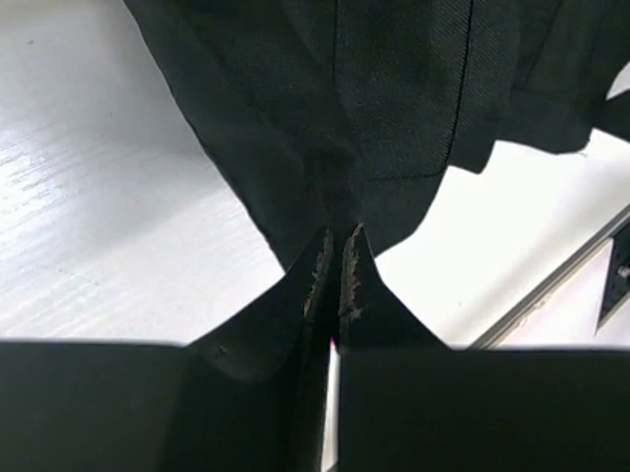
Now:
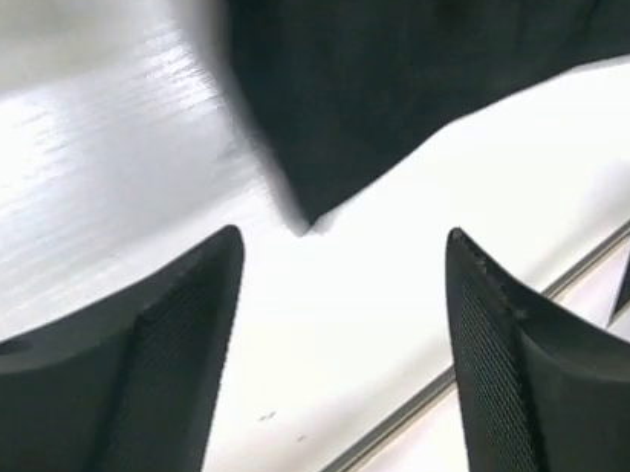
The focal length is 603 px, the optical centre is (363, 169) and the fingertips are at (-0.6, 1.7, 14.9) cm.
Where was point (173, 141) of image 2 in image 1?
[144, 171]
